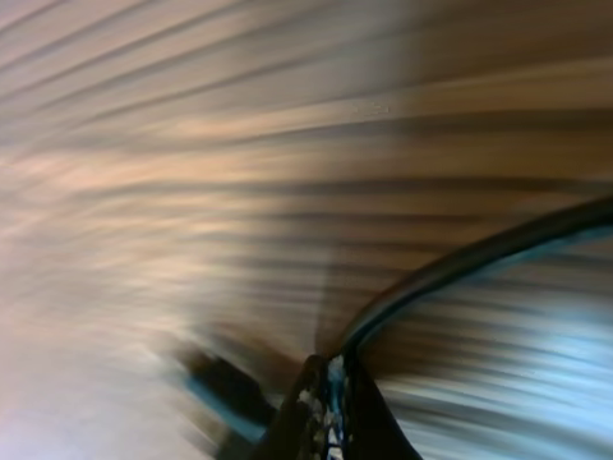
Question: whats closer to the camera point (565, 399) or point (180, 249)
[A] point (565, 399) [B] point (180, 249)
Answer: [A]

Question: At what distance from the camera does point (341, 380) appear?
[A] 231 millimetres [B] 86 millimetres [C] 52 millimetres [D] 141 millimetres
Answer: [B]

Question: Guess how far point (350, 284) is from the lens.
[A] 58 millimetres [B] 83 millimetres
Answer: [B]

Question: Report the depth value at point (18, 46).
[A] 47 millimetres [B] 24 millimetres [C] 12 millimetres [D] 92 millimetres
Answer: [D]

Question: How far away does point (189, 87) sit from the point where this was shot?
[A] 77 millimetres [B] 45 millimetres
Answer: [A]

